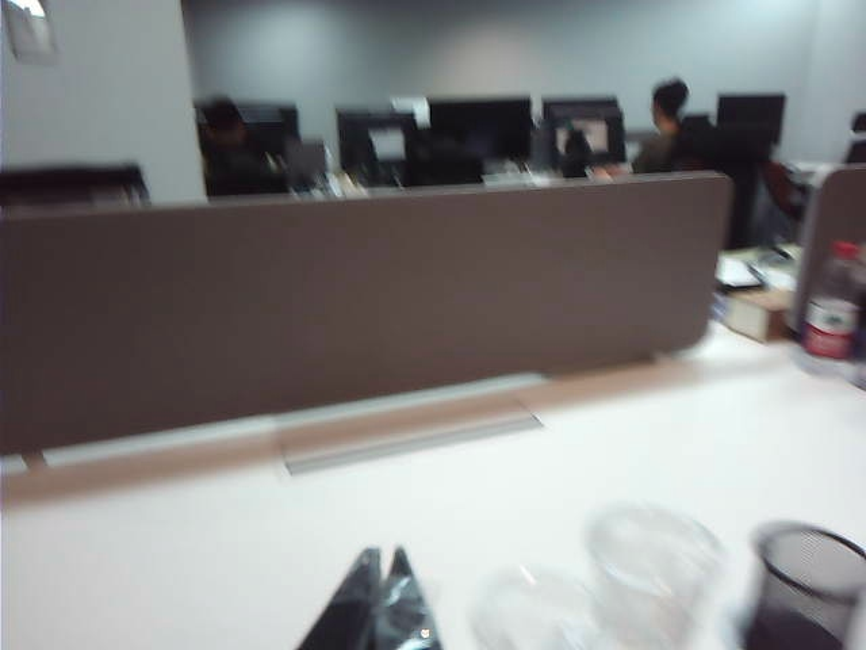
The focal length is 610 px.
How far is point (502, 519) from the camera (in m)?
0.707
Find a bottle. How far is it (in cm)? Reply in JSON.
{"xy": [831, 314], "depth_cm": 104.8}
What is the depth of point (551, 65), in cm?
474.6
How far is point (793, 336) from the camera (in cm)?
125.8
